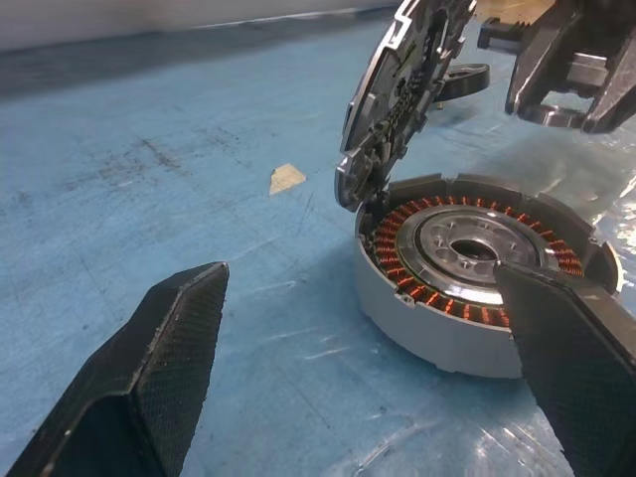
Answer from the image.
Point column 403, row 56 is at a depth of 11.7 cm.
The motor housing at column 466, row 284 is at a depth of 13.5 cm.
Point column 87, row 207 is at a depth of 22.2 cm.
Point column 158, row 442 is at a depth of 6.5 cm.
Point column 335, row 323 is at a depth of 15.8 cm.
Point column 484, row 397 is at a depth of 13.2 cm.
